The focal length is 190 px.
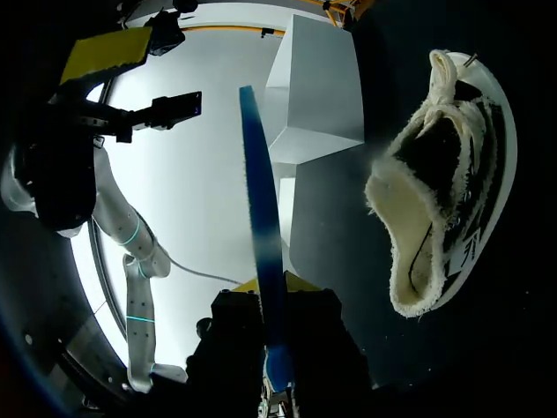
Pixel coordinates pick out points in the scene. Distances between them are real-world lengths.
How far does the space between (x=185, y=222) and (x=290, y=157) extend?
124.4 cm

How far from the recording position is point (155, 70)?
1.081 metres

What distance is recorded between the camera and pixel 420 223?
138mm

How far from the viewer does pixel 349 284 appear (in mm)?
312

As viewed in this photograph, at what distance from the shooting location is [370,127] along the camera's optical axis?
0.870ft

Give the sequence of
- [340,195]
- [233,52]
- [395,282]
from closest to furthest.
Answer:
1. [395,282]
2. [340,195]
3. [233,52]

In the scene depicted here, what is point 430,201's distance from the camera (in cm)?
7.2

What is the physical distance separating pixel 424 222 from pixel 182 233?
1.613 metres

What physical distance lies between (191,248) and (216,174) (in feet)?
2.192

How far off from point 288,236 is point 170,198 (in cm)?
100.9

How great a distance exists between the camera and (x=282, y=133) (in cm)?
29.1

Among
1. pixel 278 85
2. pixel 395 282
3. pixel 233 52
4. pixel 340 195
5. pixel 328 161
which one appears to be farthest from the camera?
pixel 233 52

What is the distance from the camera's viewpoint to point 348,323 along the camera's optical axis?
0.955 feet

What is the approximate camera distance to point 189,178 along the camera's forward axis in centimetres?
137.0

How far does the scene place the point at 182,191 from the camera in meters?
1.379

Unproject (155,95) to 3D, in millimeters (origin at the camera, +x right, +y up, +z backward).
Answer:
(-1089, 998, -1149)

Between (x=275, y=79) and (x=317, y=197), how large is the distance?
16.57 inches

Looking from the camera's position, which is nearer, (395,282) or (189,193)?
(395,282)

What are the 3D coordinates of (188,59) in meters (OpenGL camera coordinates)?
(-0.805, 1.324, -1.103)

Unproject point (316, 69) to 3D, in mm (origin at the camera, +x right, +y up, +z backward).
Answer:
(66, 243, -252)

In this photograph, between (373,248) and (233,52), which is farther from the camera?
(233,52)

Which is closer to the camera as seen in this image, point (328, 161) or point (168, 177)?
point (328, 161)

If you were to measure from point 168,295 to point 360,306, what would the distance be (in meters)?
1.769
